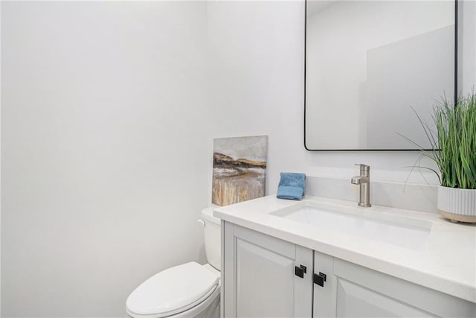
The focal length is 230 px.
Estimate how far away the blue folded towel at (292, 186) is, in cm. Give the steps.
Endpoints: (277, 186), (305, 186)
Actual size ~ 14.3 cm
Size in the image = 305 - 277 = 28 px
Depth = focal length * actual size / size in the image = 230 * 14.3 / 28 = 117.5 cm
